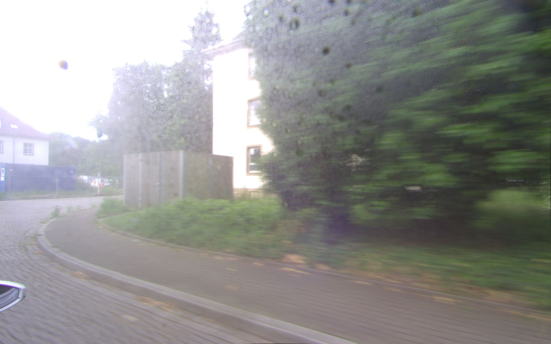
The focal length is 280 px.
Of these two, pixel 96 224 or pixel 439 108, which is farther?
pixel 96 224

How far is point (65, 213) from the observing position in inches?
505

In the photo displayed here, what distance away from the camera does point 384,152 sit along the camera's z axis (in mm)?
4501

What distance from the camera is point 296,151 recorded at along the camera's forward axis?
4825mm

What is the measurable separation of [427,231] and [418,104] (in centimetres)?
404

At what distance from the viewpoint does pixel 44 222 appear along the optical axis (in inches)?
398

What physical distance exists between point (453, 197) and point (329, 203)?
1793mm

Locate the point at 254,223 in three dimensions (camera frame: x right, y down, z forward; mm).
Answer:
(-557, 1196, 7555)

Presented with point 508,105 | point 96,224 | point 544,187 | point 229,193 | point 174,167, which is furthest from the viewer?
point 229,193

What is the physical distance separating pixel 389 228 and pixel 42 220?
12.8 metres

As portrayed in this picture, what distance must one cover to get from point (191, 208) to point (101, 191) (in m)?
31.3

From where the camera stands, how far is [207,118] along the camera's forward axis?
84.9ft

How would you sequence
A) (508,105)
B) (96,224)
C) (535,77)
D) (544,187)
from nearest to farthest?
1. (508,105)
2. (535,77)
3. (544,187)
4. (96,224)

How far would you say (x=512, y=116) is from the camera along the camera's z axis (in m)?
3.35

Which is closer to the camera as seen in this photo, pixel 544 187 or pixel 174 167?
pixel 544 187

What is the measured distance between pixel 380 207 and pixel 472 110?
171 cm

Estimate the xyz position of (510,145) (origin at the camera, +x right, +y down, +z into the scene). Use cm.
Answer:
(297, -39, 357)

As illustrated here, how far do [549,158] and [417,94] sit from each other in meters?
1.74

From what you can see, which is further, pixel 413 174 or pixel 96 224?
pixel 96 224

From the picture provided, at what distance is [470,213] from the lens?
14.0 ft

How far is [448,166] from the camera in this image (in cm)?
388

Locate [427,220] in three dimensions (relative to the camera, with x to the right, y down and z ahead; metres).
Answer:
(2.34, 0.64, 4.34)

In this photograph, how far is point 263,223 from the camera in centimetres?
722
